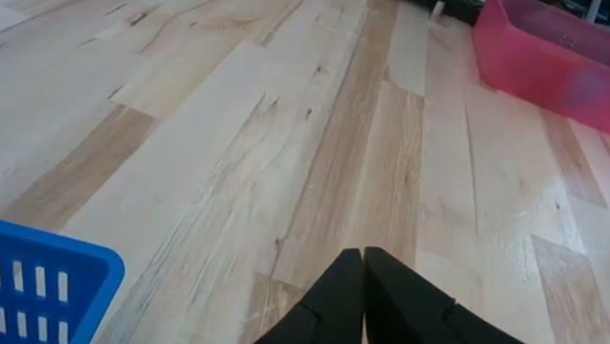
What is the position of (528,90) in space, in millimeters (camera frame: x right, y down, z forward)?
(258, -94, 492)

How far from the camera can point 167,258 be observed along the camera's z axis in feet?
0.697

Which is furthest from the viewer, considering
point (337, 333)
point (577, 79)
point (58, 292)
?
point (577, 79)

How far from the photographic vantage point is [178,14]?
405 mm

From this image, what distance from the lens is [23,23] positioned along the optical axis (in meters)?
0.325

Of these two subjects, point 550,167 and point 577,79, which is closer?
point 550,167

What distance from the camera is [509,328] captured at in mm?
237

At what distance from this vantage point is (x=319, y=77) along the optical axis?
1.289 ft

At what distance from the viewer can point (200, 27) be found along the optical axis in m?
0.400

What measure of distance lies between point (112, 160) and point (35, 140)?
1.62 inches

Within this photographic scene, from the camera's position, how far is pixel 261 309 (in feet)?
0.673

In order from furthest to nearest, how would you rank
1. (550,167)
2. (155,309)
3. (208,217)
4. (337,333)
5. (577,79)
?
(577,79) > (550,167) > (208,217) > (155,309) > (337,333)

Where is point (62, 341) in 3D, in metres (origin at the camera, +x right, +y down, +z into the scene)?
(-0.091, 0.064, 0.164)

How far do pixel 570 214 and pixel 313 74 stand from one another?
247 mm

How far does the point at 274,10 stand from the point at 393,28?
0.156 meters

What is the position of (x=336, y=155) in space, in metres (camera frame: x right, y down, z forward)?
(0.023, -0.012, 0.313)

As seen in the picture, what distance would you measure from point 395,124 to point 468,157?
68 mm

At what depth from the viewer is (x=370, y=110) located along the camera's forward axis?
375 millimetres

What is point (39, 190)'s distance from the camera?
0.729 feet

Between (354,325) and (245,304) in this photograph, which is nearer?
(354,325)

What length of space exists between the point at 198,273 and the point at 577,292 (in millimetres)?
242

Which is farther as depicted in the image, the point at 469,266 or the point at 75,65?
the point at 75,65

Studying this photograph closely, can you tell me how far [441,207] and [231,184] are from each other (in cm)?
14.6
